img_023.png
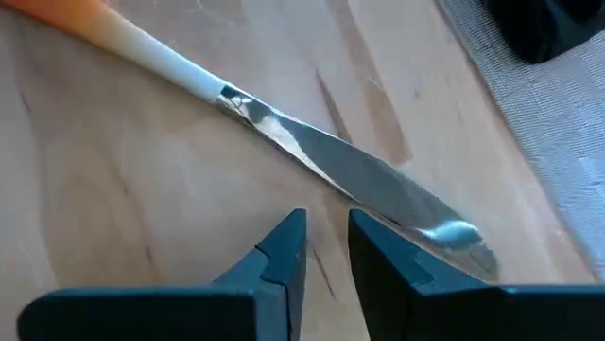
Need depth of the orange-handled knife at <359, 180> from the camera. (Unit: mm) 118 mm
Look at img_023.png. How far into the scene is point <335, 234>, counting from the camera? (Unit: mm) 114 mm
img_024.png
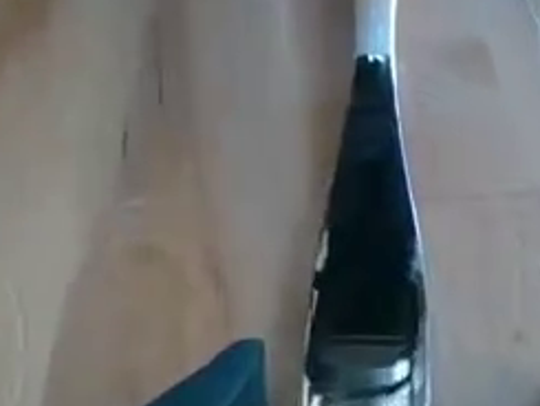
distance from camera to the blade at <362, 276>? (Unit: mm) 115 mm
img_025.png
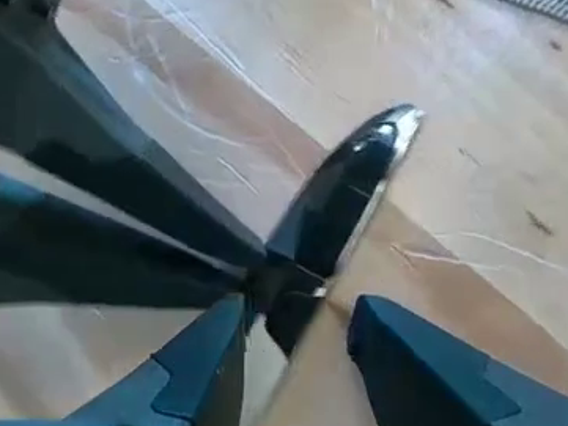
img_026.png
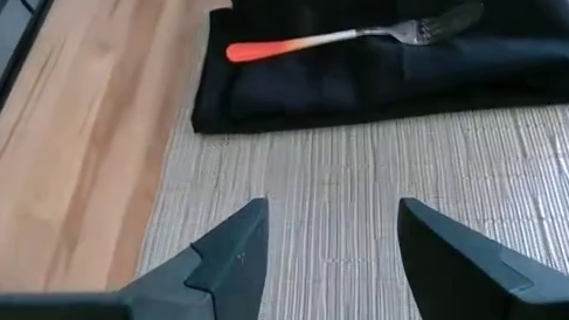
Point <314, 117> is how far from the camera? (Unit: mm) 236 mm
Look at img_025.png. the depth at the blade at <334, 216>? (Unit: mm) 91 mm
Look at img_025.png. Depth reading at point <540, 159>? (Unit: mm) 78 mm
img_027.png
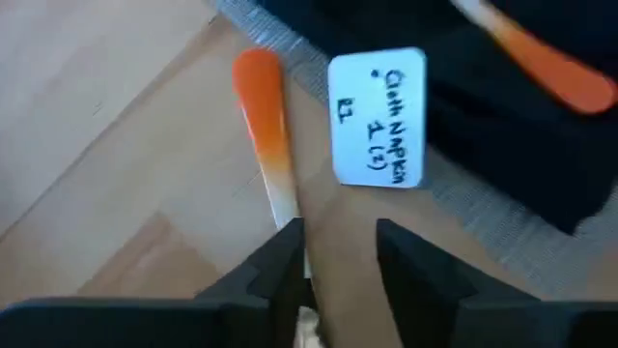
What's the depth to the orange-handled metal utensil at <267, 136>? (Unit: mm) 137 mm
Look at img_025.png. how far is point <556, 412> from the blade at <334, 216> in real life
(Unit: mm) 45 mm
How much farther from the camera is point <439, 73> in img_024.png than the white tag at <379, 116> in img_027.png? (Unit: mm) 42 mm
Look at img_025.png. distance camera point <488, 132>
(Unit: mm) 80 mm
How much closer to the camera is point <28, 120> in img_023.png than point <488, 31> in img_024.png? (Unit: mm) 70 mm
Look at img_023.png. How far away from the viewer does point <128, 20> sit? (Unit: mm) 109 mm
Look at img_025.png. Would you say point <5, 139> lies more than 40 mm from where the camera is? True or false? true
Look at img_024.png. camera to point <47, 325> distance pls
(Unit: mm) 127 mm
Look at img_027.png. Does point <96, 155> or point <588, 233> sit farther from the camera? point <96, 155>
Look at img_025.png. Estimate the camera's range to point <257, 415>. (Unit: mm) 97 mm
